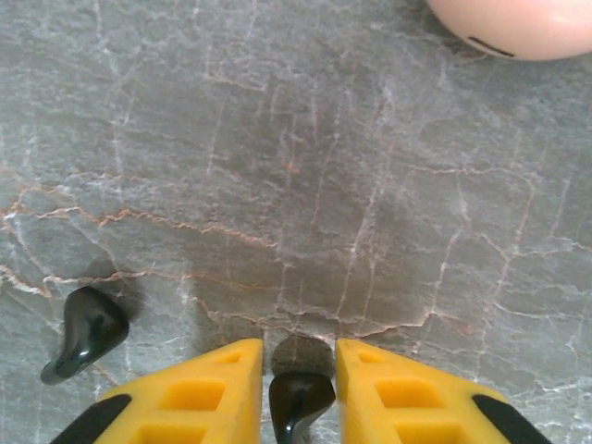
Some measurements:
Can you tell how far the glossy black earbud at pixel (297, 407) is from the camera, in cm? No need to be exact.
approx. 8 centimetres
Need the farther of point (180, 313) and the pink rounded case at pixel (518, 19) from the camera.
point (180, 313)
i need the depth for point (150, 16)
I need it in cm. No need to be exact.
approx. 7 centimetres
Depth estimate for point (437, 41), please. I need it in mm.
approx. 71 millimetres
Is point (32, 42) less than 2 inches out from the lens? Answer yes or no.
no
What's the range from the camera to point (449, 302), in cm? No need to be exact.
approx. 9 centimetres
